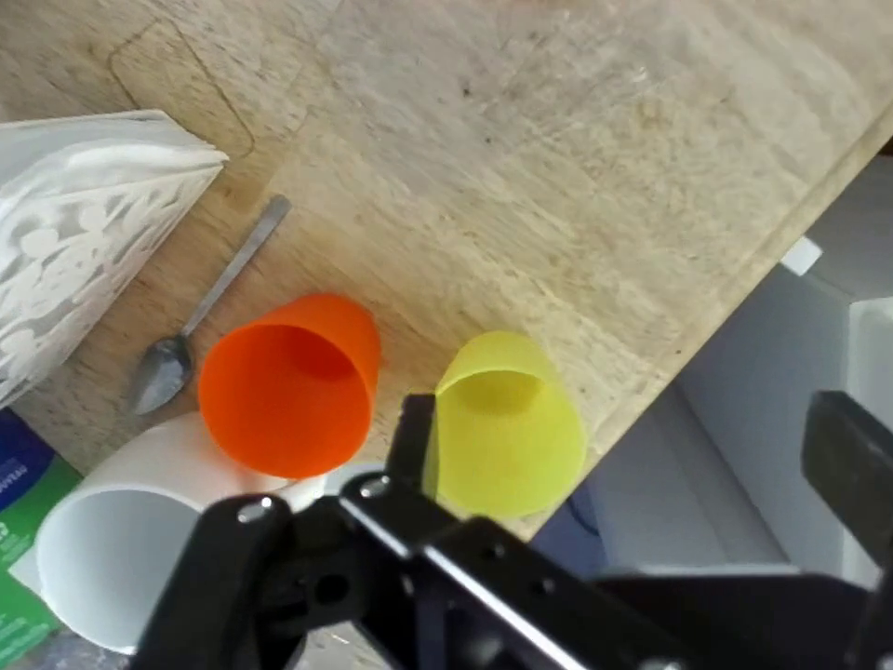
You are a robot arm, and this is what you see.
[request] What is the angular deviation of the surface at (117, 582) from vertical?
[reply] about 12 degrees
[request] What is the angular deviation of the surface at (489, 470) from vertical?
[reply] about 5 degrees
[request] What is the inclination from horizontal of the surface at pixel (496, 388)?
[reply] about 6 degrees
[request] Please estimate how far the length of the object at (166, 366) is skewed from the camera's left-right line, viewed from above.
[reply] about 50 degrees
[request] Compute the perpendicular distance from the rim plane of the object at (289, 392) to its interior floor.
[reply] about 0.08 m
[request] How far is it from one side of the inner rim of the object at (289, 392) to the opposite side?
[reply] about 0.07 m
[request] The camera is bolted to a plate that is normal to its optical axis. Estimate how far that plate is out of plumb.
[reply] about 70 degrees
